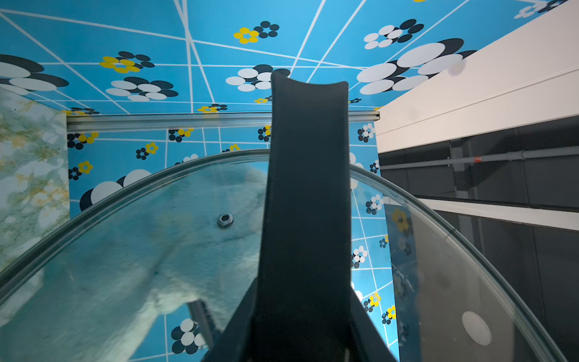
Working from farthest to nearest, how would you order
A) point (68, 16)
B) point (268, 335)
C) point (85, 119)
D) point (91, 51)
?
1. point (85, 119)
2. point (91, 51)
3. point (68, 16)
4. point (268, 335)

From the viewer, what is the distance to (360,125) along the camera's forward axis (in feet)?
2.596

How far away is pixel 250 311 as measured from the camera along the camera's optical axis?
3.03 inches

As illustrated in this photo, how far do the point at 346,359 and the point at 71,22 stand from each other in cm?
42.8

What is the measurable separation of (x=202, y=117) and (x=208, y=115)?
0.020 meters

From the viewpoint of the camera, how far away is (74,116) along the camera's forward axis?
571 mm

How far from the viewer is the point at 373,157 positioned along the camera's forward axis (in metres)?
0.803

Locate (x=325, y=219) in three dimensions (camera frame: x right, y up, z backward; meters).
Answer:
(0.014, -0.014, -0.085)

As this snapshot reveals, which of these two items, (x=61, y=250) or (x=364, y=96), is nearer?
(x=61, y=250)

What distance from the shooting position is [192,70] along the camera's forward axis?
0.404 m

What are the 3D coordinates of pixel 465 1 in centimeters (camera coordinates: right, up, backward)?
(25.5, 24.2, -28.8)

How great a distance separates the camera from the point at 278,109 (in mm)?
96

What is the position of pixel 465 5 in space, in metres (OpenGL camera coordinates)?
(0.260, 0.243, -0.295)

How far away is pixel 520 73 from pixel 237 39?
153.3 cm

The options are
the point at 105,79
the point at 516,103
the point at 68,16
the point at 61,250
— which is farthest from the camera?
the point at 516,103

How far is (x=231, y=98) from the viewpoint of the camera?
0.552 meters

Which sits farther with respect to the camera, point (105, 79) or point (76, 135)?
point (76, 135)

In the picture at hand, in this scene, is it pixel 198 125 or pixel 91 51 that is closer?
pixel 91 51

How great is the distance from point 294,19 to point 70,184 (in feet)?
2.327

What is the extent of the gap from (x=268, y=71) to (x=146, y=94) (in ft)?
0.937

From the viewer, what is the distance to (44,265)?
0.128 meters

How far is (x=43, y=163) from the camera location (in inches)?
19.41

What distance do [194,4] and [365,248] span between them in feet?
2.561
